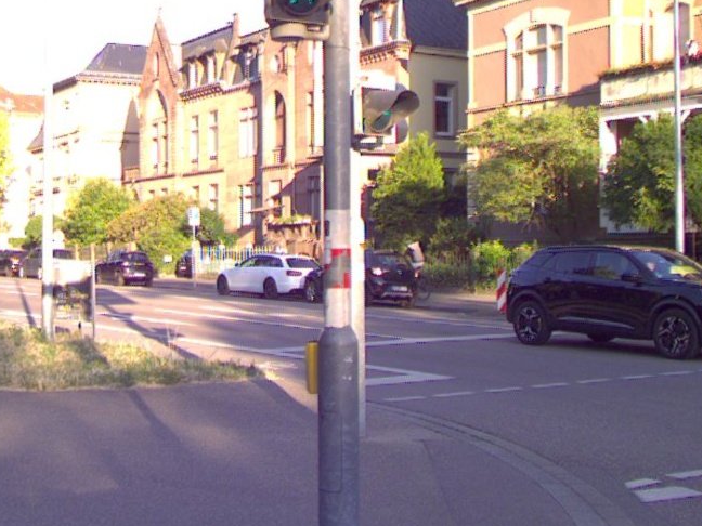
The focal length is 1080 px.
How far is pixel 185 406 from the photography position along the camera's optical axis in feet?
31.8

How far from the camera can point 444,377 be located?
12.9 metres

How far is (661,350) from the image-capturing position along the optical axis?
53.4 ft

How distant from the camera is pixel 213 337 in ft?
60.5

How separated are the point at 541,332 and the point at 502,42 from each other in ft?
80.3

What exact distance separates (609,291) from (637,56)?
20161 mm

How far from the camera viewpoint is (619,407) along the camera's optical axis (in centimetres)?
1063

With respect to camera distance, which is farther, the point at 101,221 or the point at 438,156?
the point at 101,221

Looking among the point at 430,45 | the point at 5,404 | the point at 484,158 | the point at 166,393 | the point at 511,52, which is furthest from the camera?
the point at 430,45

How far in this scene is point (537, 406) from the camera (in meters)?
10.8

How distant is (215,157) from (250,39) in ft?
23.8

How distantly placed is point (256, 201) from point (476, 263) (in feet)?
80.0

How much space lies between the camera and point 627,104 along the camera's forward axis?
36132 mm

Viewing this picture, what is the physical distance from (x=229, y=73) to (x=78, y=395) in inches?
2032

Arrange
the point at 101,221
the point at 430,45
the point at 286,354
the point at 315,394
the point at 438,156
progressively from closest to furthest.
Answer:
the point at 315,394, the point at 286,354, the point at 438,156, the point at 430,45, the point at 101,221

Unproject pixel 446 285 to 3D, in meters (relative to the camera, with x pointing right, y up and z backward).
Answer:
(3.00, -0.67, -36.86)

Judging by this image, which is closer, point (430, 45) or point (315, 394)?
point (315, 394)

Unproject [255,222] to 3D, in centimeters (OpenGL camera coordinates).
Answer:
(-525, 210, -5807)

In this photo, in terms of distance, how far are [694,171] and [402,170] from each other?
16660mm

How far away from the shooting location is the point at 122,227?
190ft

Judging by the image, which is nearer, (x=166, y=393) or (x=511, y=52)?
(x=166, y=393)

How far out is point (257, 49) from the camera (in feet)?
191

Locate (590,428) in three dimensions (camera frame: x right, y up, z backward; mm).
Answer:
(1919, -1310, -9549)
